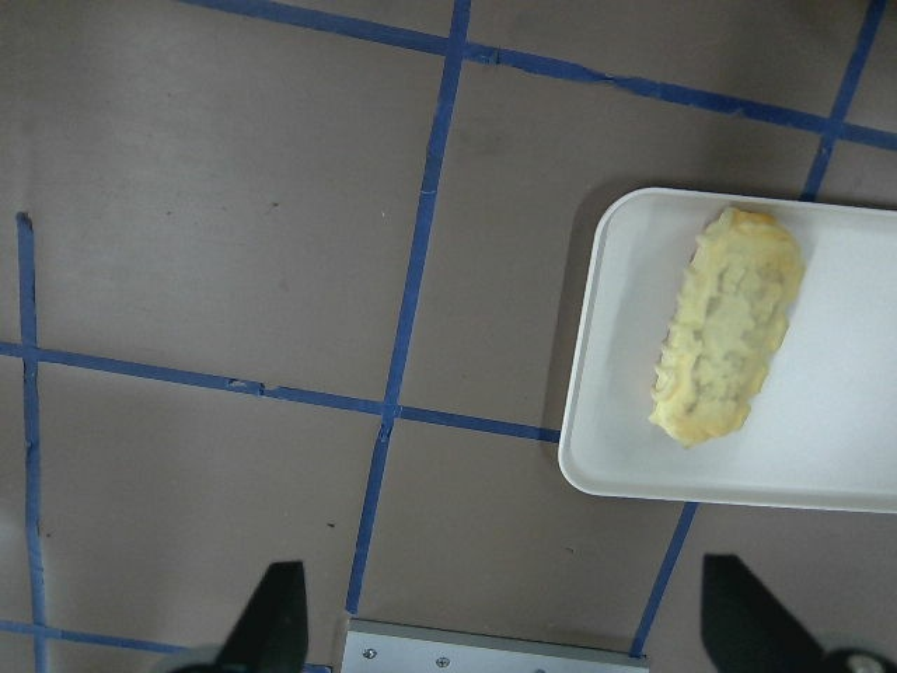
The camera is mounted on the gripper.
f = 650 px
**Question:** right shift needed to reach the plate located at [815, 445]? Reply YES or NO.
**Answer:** YES.

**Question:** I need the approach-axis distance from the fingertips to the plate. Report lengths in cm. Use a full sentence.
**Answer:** Ignoring sideways offset, the plate is ahead of the fingertips along the tool axis by 31.1 centimeters.

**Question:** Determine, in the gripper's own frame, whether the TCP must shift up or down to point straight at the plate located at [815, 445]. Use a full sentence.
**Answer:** For pointing at the plate located at [815, 445], the required vertical shift in gripper coordinates is down.

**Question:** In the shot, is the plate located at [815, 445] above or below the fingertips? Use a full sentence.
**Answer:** The plate located at [815, 445] appears above the fingertips in the shot.

